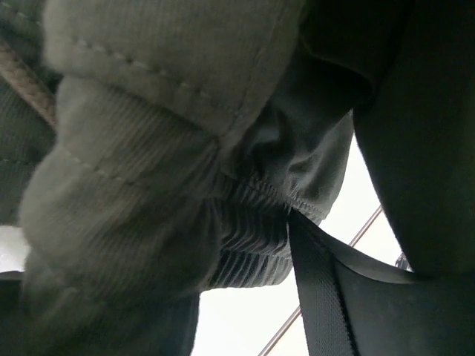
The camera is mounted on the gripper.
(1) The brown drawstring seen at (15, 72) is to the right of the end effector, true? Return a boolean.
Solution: false
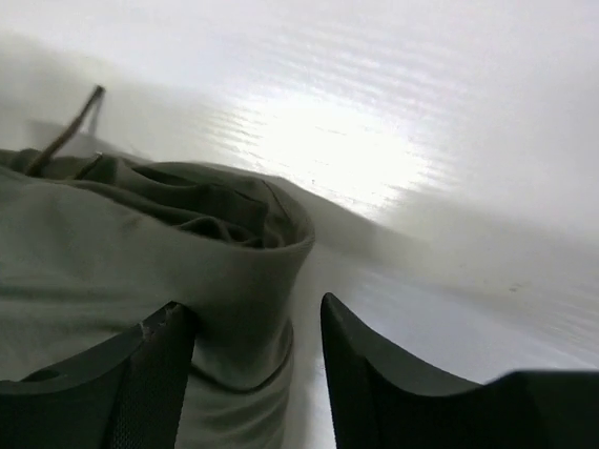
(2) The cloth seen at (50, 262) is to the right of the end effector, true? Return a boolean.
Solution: false
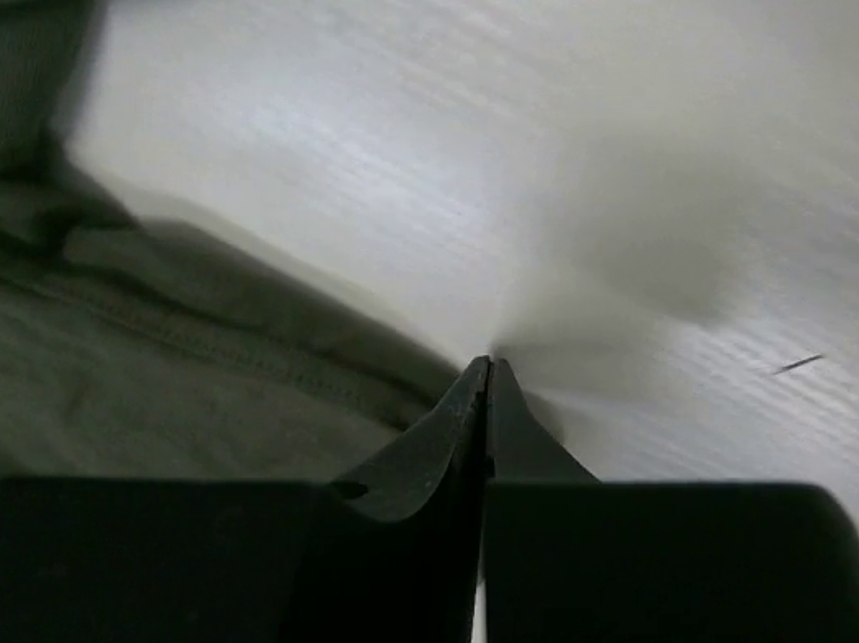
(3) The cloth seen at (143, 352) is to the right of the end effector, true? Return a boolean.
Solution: false
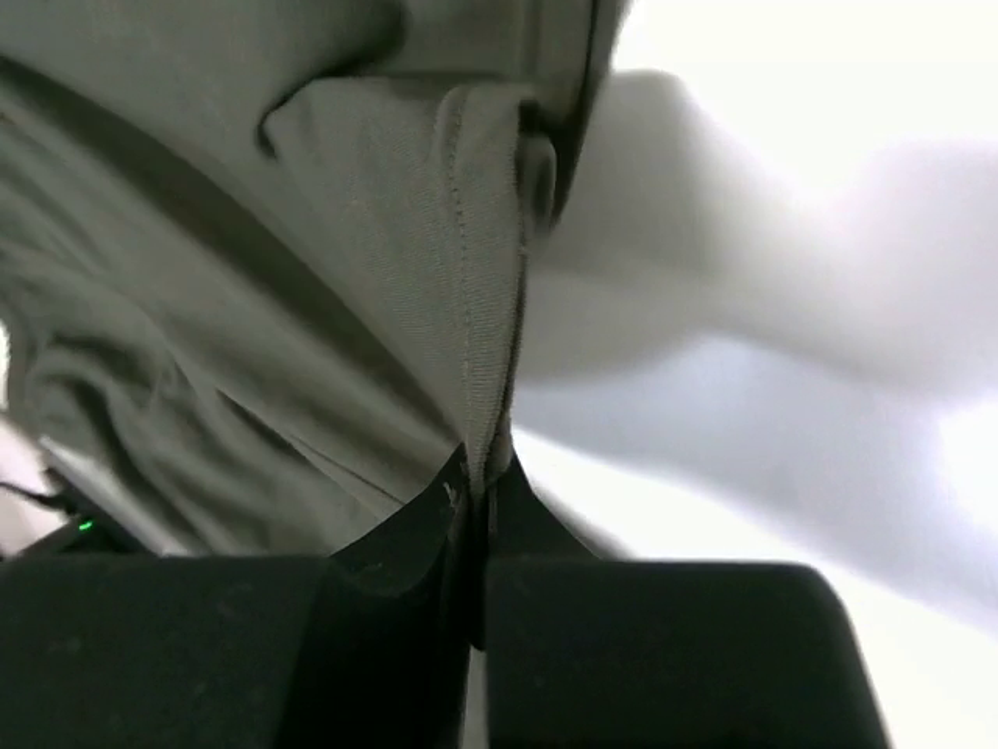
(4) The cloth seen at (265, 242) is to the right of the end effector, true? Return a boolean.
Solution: false
